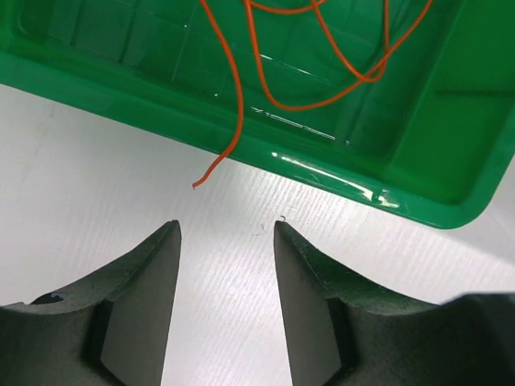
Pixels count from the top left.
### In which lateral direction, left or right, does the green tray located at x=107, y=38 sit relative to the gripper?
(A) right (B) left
(B)

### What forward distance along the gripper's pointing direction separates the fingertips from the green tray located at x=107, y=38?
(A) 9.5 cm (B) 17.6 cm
(A)

